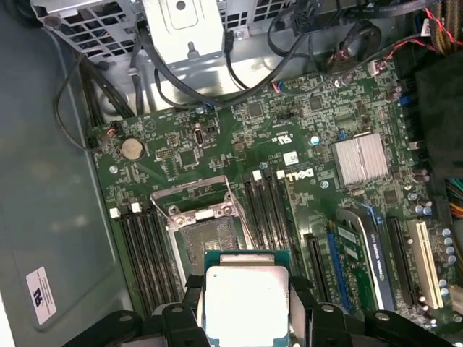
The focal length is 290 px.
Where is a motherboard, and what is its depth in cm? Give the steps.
Position in the image: (314, 175)
Edge pixels: (122, 266), (425, 192)
Size in the image = sqrt((425 - 122)^2 + (266 - 192)^2) = 312 px
Actual size ≈ 31.1 cm
Depth = focal length * actual size / size in the image = 290 * 31.1 / 312 = 28.9 cm
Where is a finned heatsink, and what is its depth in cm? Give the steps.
Position in the image: (359, 155)
Edge pixels: (336, 165), (383, 153)
Size in the image = sqrt((383 - 336)^2 + (165 - 153)^2) = 49 px
Actual size ≈ 4.5 cm
Depth = focal length * actual size / size in the image = 290 * 4.5 / 49 = 26.6 cm
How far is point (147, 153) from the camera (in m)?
0.278
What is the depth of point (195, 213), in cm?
27.5
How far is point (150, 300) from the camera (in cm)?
28.2
